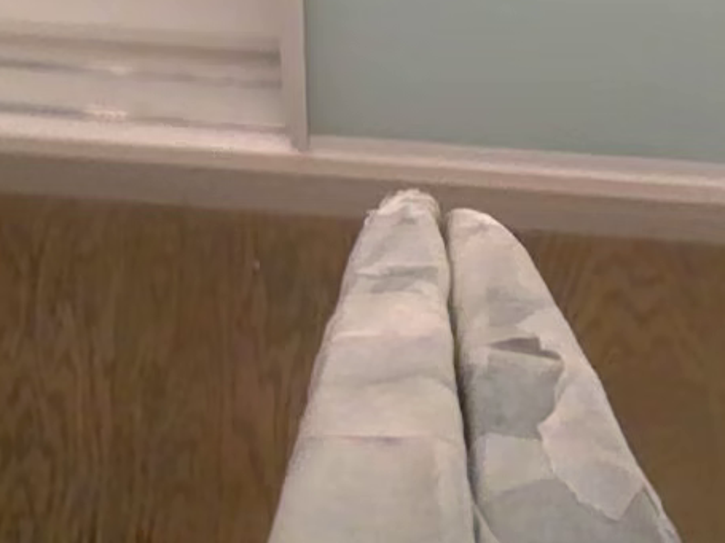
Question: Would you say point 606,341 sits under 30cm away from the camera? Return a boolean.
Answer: False

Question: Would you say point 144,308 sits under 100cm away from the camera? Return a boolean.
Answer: True

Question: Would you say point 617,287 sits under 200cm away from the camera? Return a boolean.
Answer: True

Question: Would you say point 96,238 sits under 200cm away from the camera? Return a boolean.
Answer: True

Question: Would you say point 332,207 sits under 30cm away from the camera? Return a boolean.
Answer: False

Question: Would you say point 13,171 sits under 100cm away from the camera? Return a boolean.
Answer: True

